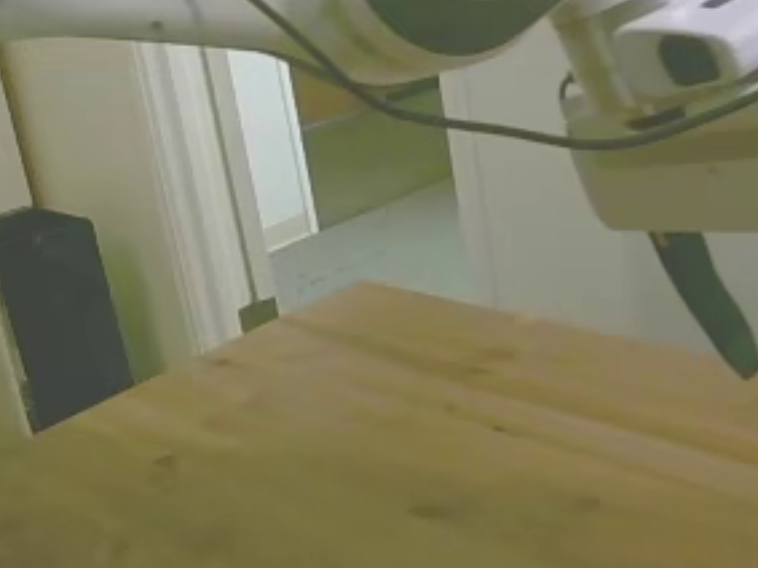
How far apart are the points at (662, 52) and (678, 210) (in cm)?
10.8
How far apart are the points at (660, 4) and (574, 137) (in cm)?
13.3
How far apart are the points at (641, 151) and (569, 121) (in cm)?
5.4
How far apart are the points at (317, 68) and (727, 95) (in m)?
0.209
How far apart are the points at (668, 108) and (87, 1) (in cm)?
26.4
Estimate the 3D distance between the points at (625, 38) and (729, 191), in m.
0.090
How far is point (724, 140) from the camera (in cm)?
48.6
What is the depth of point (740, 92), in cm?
44.4
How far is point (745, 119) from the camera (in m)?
0.466
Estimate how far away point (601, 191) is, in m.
0.589
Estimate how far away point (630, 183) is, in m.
0.561
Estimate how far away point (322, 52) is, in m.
0.511
